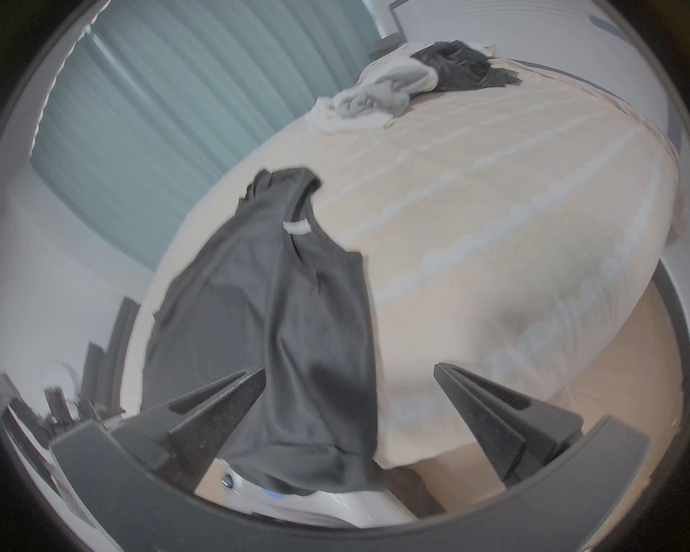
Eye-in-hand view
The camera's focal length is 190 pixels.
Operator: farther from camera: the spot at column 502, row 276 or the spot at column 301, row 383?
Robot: The spot at column 301, row 383.
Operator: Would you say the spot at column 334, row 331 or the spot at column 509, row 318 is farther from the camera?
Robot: The spot at column 334, row 331.
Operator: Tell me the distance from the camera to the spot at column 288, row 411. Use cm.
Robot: Approx. 11.6 cm.
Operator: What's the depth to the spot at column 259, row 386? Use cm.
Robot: Approx. 8.1 cm.
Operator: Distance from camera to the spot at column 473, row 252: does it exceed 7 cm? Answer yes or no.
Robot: Yes.
